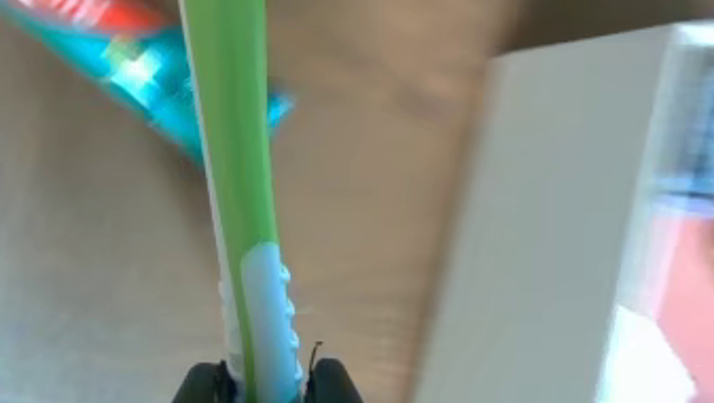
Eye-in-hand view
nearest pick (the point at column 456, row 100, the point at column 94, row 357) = point at column 94, row 357
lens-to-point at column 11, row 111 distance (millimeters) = 203
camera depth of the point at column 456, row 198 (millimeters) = 284
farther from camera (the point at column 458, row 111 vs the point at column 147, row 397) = point at column 458, row 111
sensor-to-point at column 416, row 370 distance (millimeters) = 282
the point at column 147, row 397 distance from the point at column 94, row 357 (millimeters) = 24
